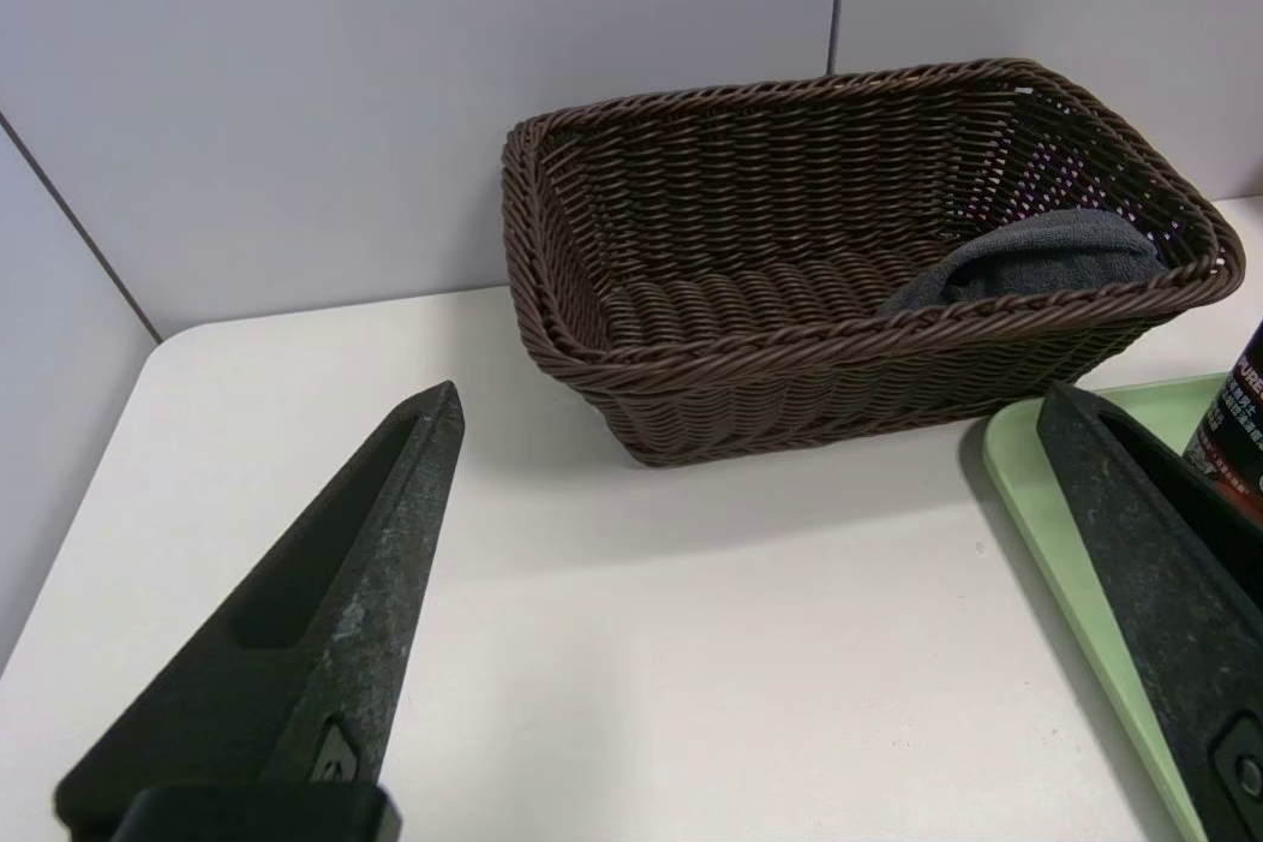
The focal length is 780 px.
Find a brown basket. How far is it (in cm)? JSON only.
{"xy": [728, 212], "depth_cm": 43.5}
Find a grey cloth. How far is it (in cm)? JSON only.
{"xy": [1064, 250], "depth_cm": 32.8}
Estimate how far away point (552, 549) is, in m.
0.34
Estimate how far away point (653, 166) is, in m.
0.41
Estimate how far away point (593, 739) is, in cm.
28.7
